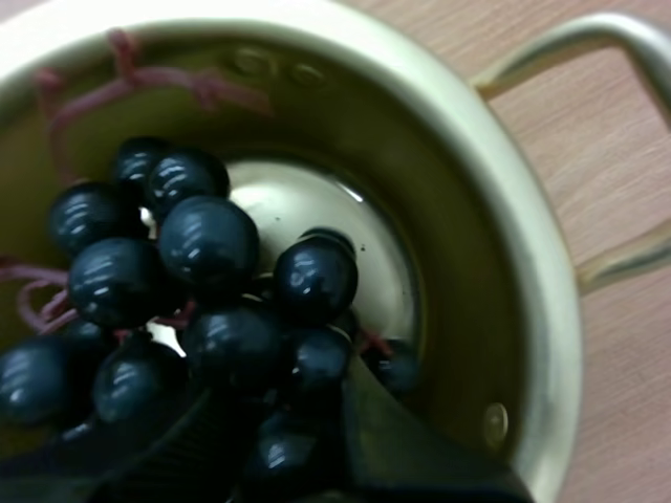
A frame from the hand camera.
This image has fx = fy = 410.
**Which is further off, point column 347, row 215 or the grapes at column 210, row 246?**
point column 347, row 215

